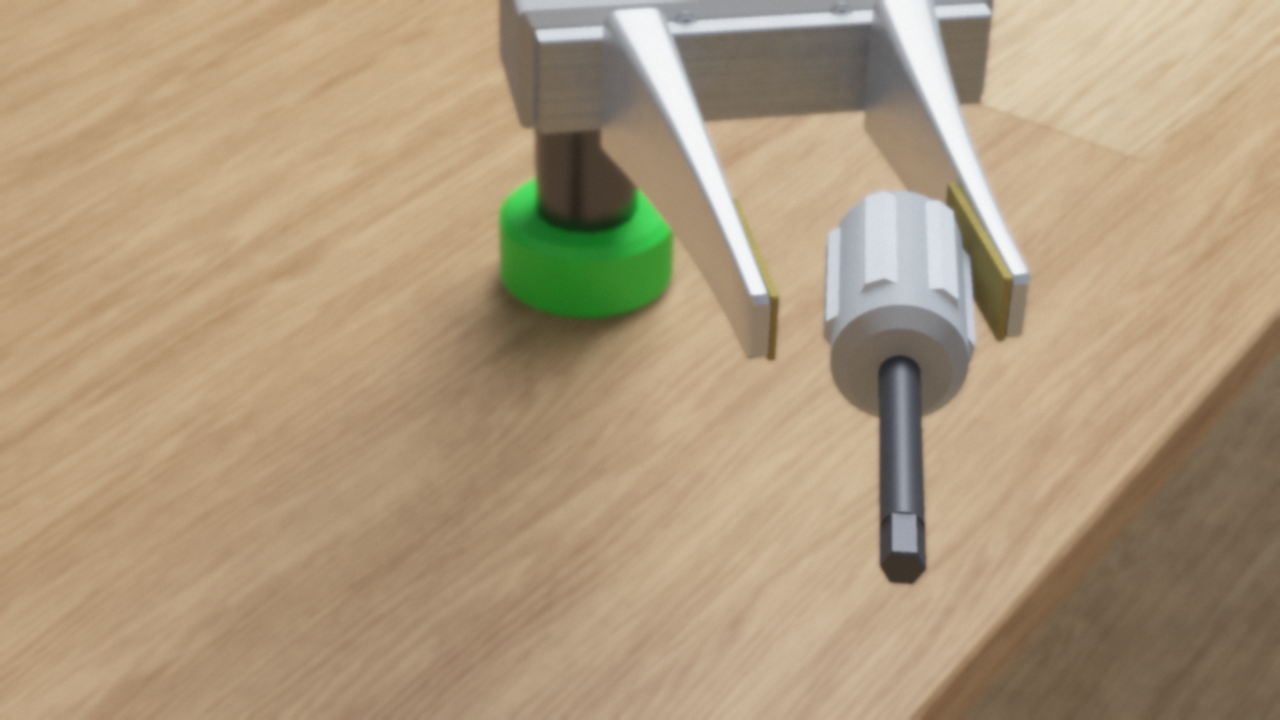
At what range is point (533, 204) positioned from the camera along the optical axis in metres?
1.006

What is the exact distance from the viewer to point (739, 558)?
865 millimetres

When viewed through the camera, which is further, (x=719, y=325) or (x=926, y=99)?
(x=719, y=325)

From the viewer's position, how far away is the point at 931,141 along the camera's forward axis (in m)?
0.465

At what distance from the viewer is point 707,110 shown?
19.92 inches

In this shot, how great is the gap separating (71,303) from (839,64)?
573 millimetres

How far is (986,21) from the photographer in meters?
0.506

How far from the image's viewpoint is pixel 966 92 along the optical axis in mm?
515

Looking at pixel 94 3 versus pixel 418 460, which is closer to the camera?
pixel 418 460

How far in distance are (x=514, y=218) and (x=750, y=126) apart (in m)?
0.186

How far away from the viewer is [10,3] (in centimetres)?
124.1

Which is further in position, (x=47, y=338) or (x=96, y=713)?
(x=47, y=338)

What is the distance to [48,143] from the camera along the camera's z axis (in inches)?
43.96

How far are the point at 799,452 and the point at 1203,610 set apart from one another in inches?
53.84

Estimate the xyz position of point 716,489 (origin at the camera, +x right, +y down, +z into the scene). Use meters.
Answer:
(0.029, 0.049, 0.900)

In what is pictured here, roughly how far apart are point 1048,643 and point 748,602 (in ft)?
4.458

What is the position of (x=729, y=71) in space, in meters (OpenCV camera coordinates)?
(0.019, -0.061, 0.502)

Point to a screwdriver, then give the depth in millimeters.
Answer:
(899, 346), 405 millimeters
